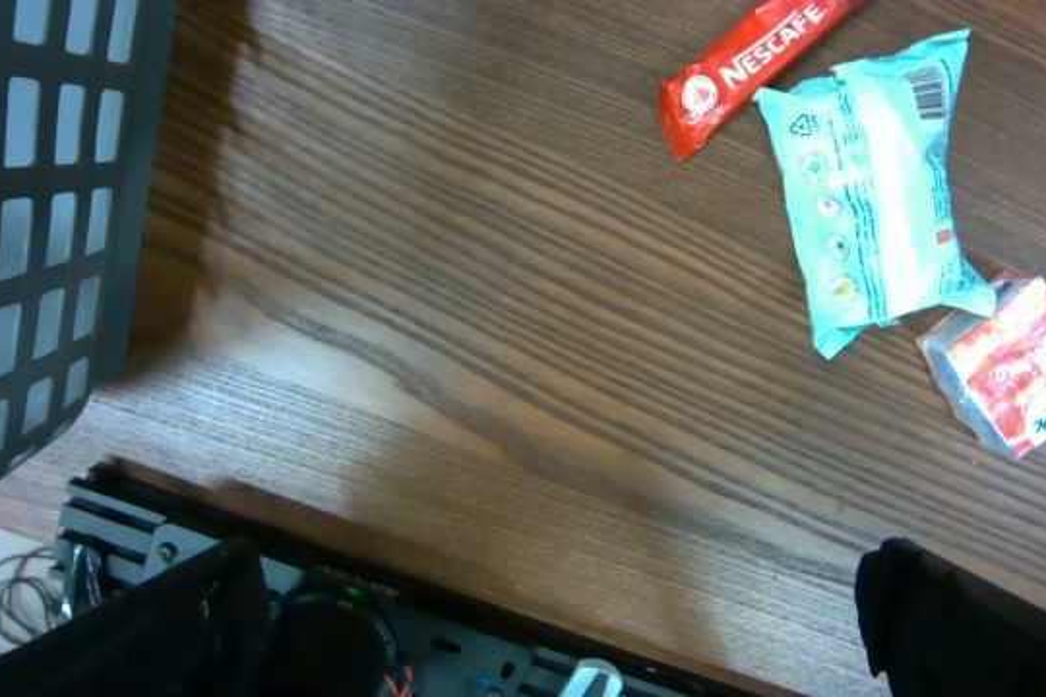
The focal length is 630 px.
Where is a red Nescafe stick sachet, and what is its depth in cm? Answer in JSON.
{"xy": [713, 88], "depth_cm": 26.8}
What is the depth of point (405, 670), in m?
0.30
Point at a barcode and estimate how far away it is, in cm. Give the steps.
Location: (924, 80)
Endpoints: (921, 68), (940, 118)
Span in the image = sqrt((940 - 921)^2 + (118 - 68)^2) = 53 px
Physical span ≈ 2.2 cm
Distance from the camera = focal length * physical span / span in the image = 630 * 2.2 / 53 = 26.2 cm
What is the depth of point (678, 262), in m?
0.30
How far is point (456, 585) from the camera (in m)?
0.35
